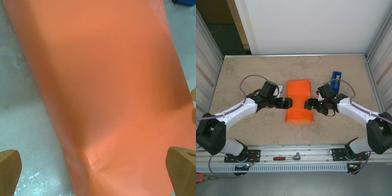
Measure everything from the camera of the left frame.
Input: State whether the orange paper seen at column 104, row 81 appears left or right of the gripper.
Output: Right.
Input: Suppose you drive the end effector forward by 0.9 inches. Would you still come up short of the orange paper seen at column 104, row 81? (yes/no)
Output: Yes.
